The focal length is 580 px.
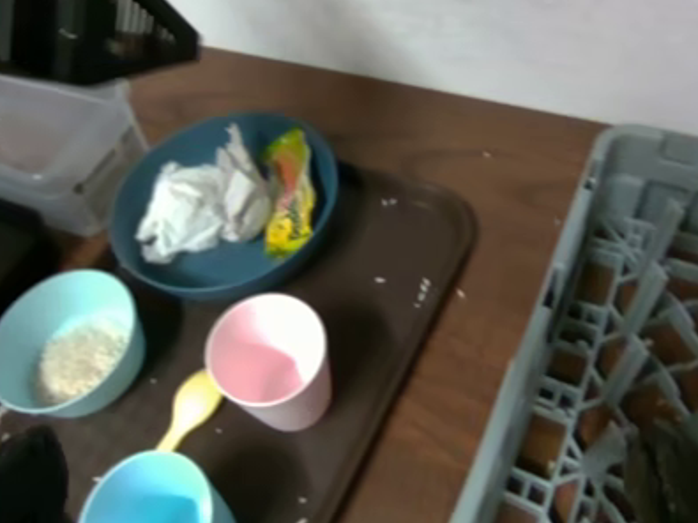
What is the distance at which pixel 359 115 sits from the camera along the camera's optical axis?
1.947ft

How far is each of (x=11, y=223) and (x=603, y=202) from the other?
0.546m

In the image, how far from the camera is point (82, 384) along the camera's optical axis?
1.455 ft

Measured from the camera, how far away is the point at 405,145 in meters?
0.559

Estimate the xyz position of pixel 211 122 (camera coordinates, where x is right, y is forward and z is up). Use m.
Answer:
(-0.131, 0.541, 0.132)

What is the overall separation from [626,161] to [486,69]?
0.188 metres

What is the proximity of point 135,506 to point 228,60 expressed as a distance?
1.688ft

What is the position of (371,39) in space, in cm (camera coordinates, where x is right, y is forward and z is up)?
(2.3, 58.3, 22.6)

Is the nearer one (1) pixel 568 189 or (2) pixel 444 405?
(2) pixel 444 405

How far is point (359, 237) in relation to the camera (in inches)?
19.73

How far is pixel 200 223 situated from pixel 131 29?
0.795 feet

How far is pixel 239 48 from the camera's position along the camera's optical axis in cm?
68.1

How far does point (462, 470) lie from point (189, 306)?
0.256 meters

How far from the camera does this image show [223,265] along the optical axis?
1.639 ft

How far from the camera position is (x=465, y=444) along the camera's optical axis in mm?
392

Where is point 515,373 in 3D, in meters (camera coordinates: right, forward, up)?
(0.090, 0.312, -0.061)

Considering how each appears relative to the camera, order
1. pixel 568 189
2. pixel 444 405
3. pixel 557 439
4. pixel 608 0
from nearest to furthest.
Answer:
1. pixel 557 439
2. pixel 444 405
3. pixel 608 0
4. pixel 568 189

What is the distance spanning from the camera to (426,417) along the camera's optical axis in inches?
16.02

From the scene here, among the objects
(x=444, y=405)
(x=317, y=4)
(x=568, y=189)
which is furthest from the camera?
(x=317, y=4)

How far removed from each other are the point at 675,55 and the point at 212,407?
454 mm

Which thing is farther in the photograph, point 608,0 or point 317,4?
point 317,4

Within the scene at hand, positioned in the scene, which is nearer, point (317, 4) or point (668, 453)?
point (668, 453)

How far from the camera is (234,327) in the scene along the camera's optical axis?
37.7cm
